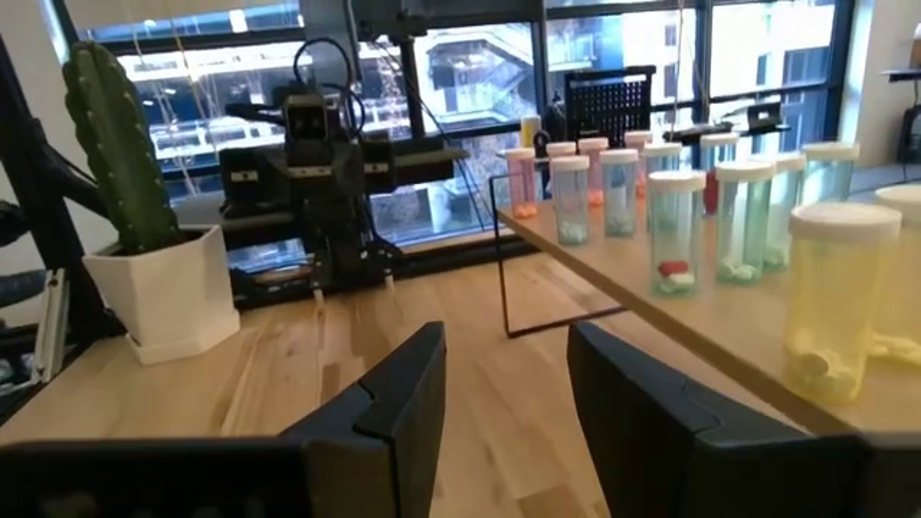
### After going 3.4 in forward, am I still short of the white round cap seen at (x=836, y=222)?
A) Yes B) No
B

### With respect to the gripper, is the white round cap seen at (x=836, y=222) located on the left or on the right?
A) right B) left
A

